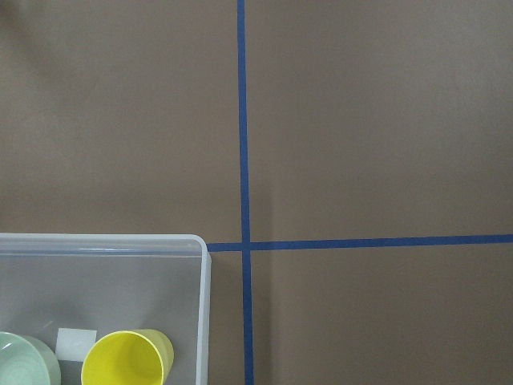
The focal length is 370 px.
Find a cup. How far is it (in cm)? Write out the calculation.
Location: (123, 363)
Opposite edges: (86, 356), (174, 356)
Apparent size = 174 − 86 = 88 px
Physical size ≈ 8.9 cm
Distance from the camera = focal length × physical size ÷ apparent size = 370 × 8.9 ÷ 88 = 37.4 cm
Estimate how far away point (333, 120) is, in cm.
47.9
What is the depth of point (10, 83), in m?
0.495
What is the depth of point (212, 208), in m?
0.457
